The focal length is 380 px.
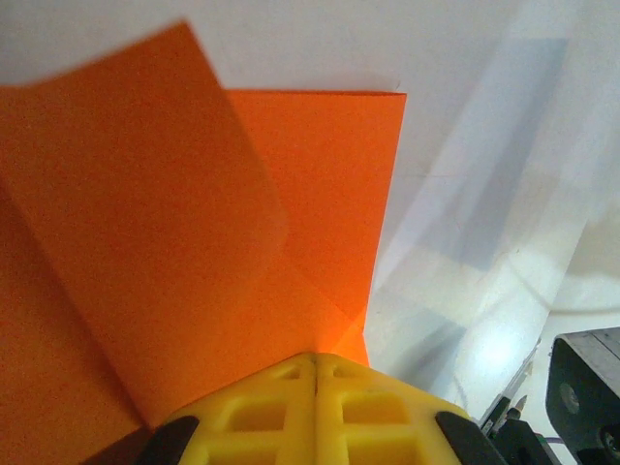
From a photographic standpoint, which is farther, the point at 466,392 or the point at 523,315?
the point at 523,315

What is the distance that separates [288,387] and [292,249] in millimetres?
27

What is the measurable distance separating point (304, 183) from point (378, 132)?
0.87 inches

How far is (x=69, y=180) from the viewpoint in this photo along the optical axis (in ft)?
0.140

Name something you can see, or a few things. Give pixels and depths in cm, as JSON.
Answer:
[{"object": "orange paper", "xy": [145, 223], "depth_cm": 5.2}, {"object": "white table", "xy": [483, 87], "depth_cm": 11.7}]

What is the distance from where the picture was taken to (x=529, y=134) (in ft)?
0.562

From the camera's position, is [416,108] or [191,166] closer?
[191,166]

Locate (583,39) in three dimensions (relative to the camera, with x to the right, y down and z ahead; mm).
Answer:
(135, -95, 186)

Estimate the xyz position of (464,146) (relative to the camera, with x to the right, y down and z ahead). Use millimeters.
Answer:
(49, -27, 121)

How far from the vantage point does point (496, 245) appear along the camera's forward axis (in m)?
0.194

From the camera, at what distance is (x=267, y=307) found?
7.7 cm

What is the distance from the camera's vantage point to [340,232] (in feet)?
0.278

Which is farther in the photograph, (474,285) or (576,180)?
(576,180)

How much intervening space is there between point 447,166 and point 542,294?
407 millimetres

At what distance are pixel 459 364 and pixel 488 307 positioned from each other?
0.129 ft

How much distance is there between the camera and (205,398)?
0.229 feet

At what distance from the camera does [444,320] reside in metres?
0.170

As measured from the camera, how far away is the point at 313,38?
0.061 m
